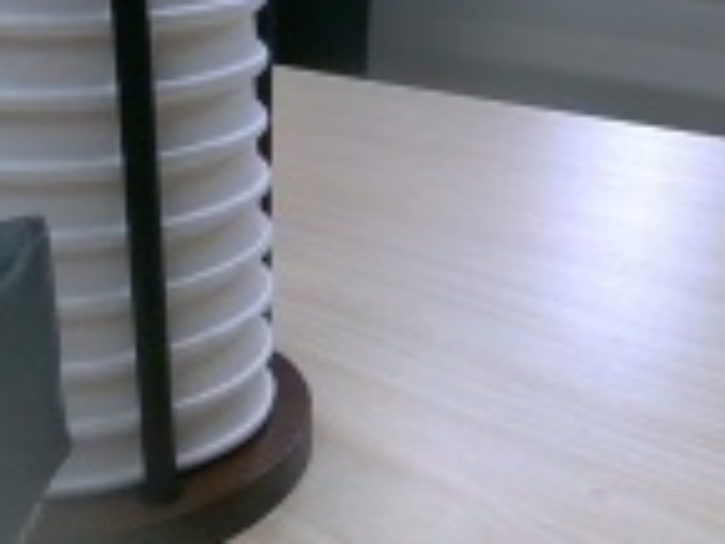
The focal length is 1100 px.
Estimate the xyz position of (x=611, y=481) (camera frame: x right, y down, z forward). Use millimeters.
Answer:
(57, 47, 250)

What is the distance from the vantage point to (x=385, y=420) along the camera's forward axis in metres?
0.277

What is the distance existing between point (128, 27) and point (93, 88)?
14 mm

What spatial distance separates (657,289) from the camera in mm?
357

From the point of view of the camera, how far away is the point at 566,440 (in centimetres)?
26.8

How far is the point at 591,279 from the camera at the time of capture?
1.202 ft

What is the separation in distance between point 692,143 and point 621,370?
254 mm

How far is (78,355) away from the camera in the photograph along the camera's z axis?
0.214 metres

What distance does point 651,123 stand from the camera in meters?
1.609

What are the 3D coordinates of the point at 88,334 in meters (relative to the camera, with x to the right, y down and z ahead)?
(-0.053, 0.012, 0.213)

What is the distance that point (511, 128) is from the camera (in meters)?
0.555

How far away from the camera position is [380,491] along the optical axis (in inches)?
9.77

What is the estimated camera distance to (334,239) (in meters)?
0.403

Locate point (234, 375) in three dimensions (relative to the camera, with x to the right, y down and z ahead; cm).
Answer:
(-2.8, 2.2, 23.9)
